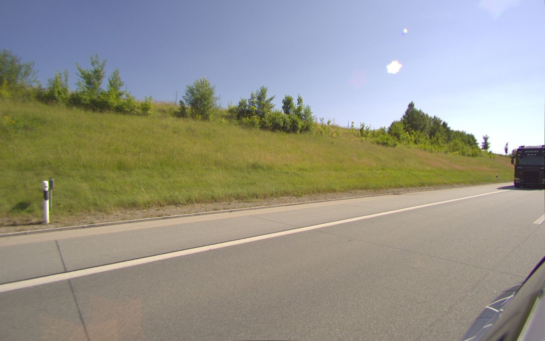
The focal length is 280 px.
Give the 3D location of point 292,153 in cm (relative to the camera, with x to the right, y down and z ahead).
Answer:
(178, -102, 2150)

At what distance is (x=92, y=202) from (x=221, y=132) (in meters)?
12.2

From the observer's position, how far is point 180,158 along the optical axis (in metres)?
14.0

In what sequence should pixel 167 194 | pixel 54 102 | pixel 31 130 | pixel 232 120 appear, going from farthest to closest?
pixel 232 120, pixel 54 102, pixel 31 130, pixel 167 194

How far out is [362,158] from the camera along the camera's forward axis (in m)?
26.4

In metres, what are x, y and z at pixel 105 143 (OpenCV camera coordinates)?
(-7.48, -1.06, 12.89)

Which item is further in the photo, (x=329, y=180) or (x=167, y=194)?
(x=329, y=180)

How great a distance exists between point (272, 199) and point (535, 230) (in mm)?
8845

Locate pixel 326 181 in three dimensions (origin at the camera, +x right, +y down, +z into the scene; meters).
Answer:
(3.63, 0.88, 17.89)

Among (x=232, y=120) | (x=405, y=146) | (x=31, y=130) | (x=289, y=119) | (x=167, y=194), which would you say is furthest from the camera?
(x=405, y=146)

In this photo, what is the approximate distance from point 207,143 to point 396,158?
23.6 m

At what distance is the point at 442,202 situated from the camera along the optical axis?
12658 millimetres

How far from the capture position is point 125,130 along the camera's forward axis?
1534cm

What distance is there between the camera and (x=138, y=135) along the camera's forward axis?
50.4 feet

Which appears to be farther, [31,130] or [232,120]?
[232,120]

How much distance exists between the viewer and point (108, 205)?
910 cm

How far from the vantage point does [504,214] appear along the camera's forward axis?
9409 mm

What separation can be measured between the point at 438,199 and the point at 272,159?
9.25 metres

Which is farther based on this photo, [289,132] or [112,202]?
[289,132]

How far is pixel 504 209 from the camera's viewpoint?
1066 centimetres

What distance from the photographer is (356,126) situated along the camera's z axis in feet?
154

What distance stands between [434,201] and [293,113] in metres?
18.0

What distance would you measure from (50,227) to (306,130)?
1024 inches
